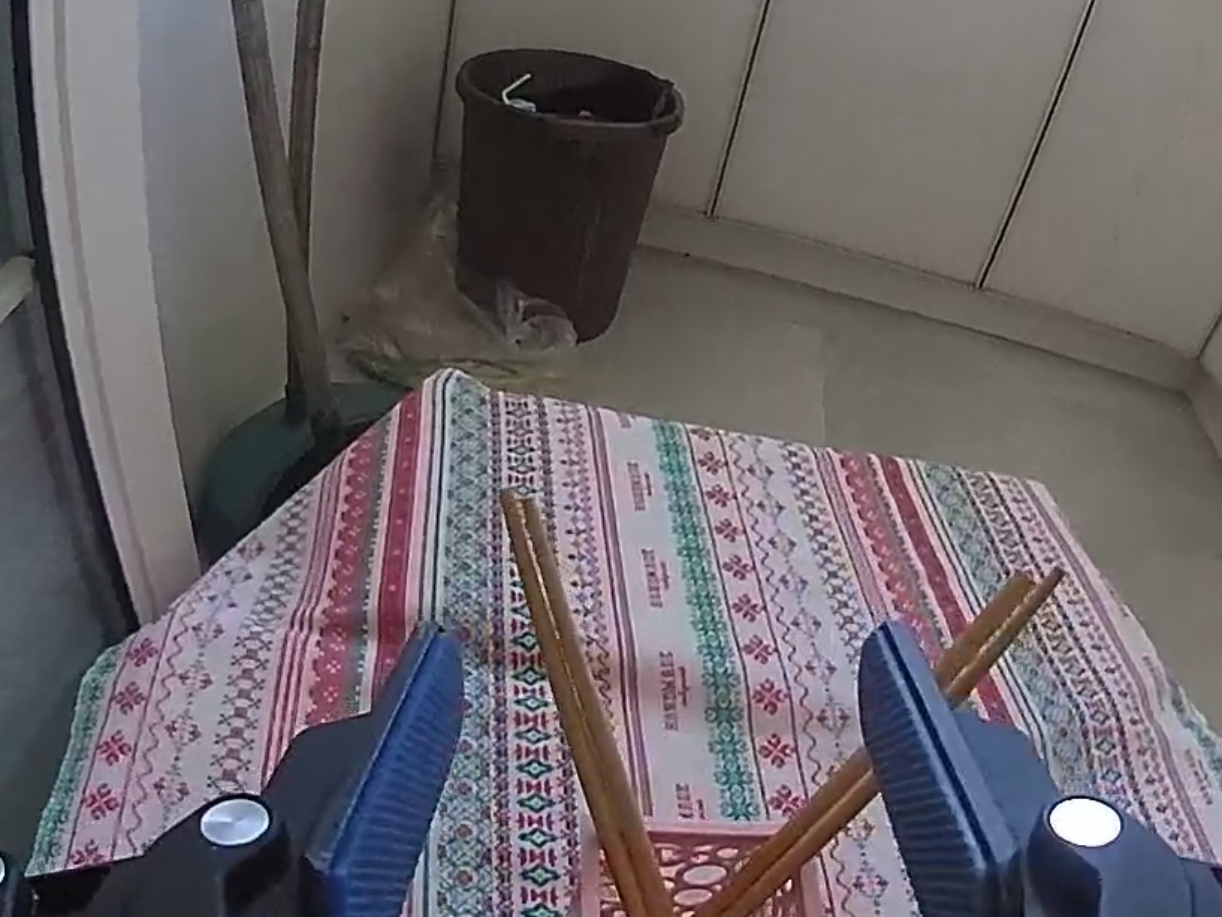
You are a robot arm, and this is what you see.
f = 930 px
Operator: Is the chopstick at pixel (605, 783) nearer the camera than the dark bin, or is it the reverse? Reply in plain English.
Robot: That's the chopstick.
